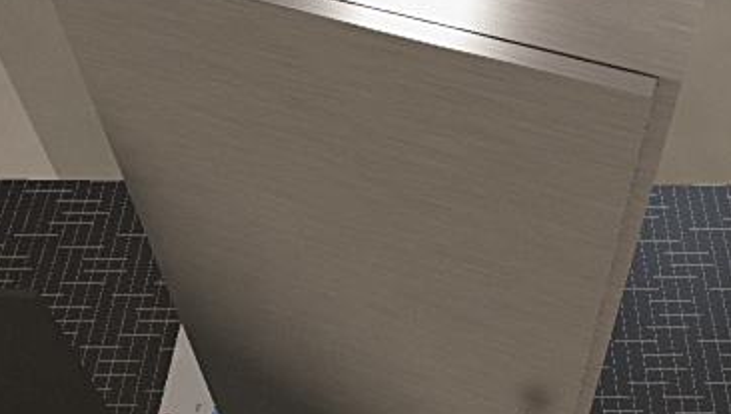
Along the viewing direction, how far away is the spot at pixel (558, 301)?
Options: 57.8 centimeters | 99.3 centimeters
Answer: 57.8 centimeters
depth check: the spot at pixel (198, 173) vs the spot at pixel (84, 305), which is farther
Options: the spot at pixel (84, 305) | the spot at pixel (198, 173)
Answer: the spot at pixel (84, 305)
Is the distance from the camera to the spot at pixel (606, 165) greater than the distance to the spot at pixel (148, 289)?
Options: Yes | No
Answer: No
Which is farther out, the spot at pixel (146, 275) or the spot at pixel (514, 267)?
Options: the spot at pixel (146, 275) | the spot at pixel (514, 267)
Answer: the spot at pixel (146, 275)
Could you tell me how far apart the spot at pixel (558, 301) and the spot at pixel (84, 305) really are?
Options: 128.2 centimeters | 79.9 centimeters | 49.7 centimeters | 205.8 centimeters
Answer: 79.9 centimeters
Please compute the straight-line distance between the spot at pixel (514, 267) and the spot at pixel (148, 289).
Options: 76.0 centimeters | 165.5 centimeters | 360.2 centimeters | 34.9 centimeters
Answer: 76.0 centimeters
